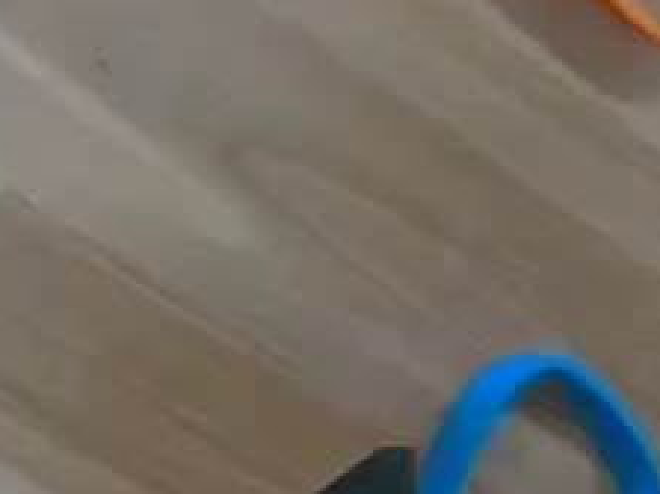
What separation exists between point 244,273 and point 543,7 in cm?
5.0

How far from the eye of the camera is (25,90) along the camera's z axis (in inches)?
4.95

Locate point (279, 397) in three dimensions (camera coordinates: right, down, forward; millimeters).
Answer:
(-6, 19, 126)

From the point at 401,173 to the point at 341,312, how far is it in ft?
0.063

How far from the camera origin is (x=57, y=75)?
12.5cm

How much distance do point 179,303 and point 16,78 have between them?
0.108 ft

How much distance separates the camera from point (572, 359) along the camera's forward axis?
0.121 m

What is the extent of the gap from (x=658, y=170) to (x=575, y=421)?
0.112 ft

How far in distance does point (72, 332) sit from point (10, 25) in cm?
3.8

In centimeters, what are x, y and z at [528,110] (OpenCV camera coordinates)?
(2.5, -1.7, 11.9)

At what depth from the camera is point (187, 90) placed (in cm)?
12.4

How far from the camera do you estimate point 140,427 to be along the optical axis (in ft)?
0.420

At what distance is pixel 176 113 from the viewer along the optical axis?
0.124 metres

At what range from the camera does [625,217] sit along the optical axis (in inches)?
4.65

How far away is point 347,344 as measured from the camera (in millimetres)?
124

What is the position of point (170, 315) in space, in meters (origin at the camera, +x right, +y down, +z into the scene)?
(-0.019, 0.009, 0.126)

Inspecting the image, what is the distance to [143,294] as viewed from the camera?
0.126m

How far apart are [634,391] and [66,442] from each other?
0.074m
